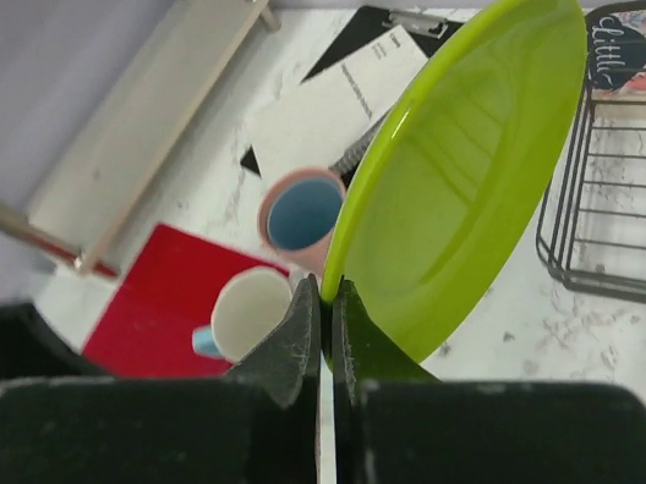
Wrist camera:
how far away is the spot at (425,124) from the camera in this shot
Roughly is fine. 156 mm.
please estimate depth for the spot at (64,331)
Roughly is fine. 665 mm.
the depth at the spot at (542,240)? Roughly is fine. 416 mm.
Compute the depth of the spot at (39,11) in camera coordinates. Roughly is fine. 672 mm.
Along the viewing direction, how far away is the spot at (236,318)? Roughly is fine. 448 mm.
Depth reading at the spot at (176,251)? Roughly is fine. 636 mm.
